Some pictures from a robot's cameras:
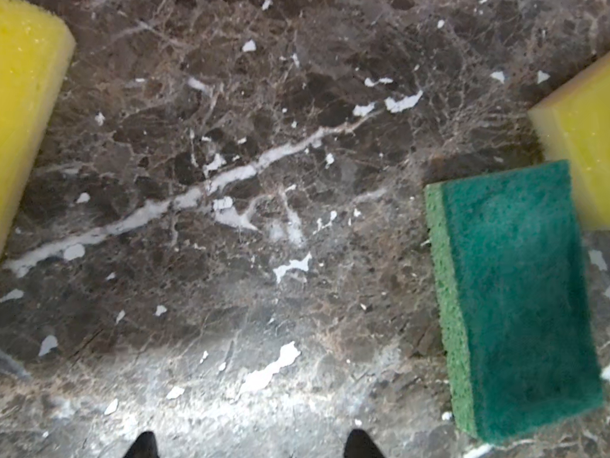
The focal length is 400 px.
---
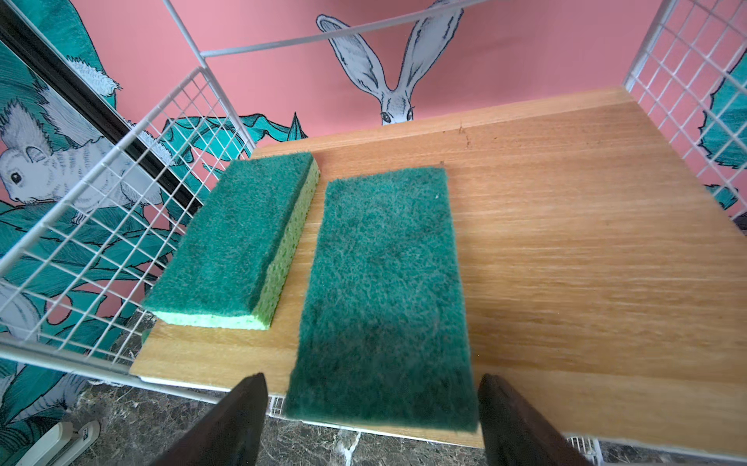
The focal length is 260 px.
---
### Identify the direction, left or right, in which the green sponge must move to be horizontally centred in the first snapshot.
left

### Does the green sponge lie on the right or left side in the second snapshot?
left

